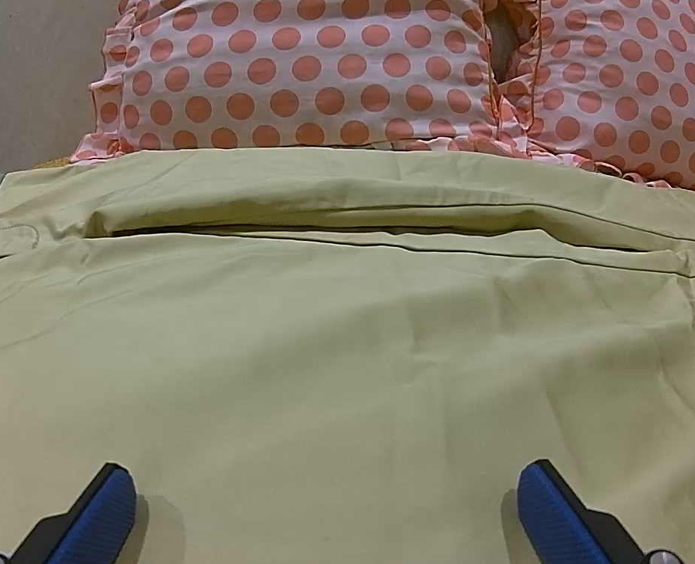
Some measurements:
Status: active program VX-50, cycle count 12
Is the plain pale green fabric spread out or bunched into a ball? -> Spread out, slightly wrinkled
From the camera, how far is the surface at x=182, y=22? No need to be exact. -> 411 mm
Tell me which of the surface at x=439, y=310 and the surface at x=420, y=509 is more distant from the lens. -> the surface at x=439, y=310
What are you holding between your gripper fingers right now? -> Nothing, the gripper is open
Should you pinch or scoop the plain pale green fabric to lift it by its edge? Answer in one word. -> Pinch
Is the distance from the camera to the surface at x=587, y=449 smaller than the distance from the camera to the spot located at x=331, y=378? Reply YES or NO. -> YES
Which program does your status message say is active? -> VX-50
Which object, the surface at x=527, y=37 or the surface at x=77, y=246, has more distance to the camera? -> the surface at x=527, y=37
